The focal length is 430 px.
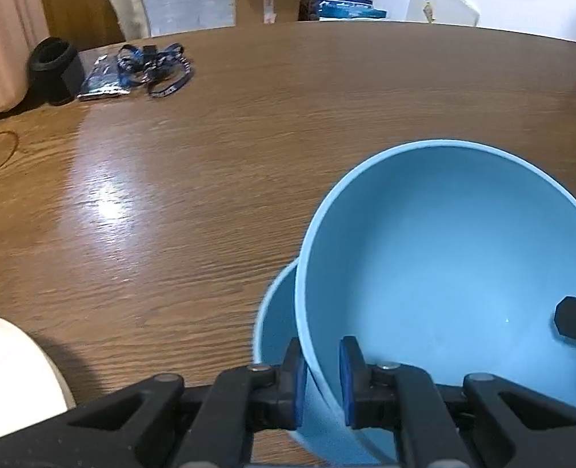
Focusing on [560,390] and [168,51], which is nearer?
[560,390]

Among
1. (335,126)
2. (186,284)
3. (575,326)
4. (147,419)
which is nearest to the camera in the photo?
(147,419)

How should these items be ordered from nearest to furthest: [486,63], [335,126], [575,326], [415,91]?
[575,326]
[335,126]
[415,91]
[486,63]

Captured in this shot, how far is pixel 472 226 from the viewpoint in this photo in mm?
209

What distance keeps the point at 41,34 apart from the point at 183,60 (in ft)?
0.740

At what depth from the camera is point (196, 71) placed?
0.527m

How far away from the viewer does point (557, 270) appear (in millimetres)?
187

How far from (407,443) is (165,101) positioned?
493mm

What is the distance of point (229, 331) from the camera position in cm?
31.8

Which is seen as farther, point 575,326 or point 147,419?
point 575,326

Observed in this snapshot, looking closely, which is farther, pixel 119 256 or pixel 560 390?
pixel 119 256

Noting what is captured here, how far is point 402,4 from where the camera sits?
1.561 metres

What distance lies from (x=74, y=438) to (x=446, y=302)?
19.4cm

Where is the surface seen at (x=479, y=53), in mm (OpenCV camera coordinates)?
(306, -298, 603)

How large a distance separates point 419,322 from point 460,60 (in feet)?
1.702

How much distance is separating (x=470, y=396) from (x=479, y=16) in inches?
53.11

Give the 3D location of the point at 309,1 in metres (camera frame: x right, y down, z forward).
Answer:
(0.085, -1.155, 1.904)

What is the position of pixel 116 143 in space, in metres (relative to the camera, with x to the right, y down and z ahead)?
(-0.192, -0.101, 0.443)

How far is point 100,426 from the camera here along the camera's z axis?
3.08 inches

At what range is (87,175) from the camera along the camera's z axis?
0.414 metres

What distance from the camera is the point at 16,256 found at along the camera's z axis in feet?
1.153

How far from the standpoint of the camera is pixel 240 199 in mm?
397

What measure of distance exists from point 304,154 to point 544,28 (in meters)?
0.868
